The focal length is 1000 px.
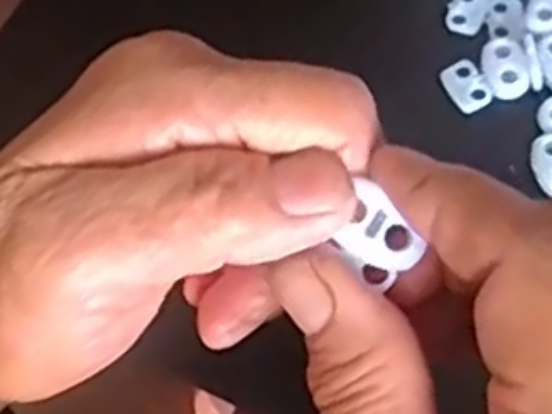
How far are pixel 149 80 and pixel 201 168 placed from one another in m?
0.020

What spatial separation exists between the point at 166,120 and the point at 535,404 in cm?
8.5

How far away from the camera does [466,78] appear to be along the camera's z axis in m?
0.341

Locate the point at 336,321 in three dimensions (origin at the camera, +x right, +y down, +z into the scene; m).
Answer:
(0.012, 0.022, 0.189)

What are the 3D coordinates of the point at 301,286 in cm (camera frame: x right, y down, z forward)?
(0.5, 1.5, 19.3)

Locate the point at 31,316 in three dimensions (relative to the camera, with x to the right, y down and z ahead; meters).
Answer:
(-0.045, 0.020, 0.186)

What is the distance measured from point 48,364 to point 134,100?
0.175 feet

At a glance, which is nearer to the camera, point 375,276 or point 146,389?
point 375,276

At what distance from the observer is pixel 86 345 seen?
0.192 meters

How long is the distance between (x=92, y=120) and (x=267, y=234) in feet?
0.127

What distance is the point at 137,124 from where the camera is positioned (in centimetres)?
18.9

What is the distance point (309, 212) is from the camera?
190mm

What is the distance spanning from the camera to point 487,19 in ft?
1.152

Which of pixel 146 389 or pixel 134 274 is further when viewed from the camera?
pixel 146 389

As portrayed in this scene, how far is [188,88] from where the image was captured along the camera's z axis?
19.1cm

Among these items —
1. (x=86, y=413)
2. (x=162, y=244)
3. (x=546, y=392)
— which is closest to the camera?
(x=546, y=392)

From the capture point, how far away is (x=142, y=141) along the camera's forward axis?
189 millimetres

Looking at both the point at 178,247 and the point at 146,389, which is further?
the point at 146,389

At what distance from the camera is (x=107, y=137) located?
189mm

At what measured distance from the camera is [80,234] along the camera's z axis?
18.0cm

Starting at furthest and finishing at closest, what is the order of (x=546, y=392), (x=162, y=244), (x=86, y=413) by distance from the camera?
(x=86, y=413) > (x=162, y=244) > (x=546, y=392)
